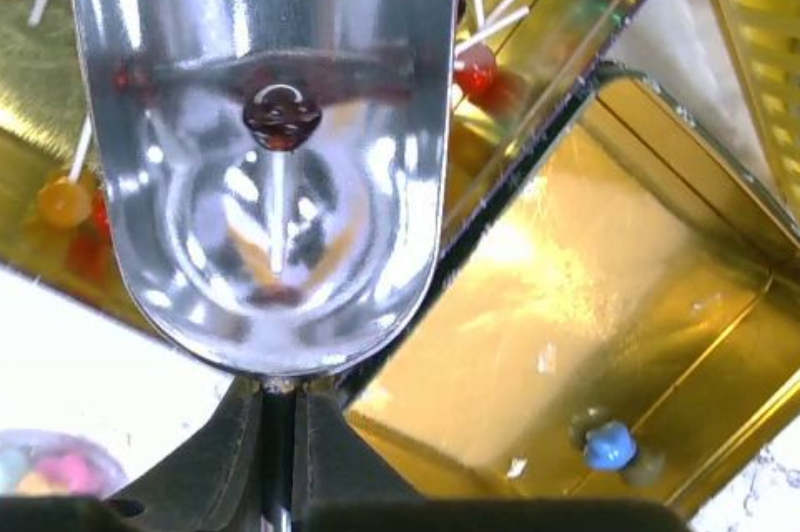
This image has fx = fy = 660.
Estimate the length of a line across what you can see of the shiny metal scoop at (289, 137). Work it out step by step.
Physical size ~ 5.7 cm
Opposite edges: (97, 137), (446, 137)
Apparent size = 446 - 97 = 349 px
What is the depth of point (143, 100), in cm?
10.0
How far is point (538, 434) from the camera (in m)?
0.30
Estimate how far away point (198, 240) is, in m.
0.11
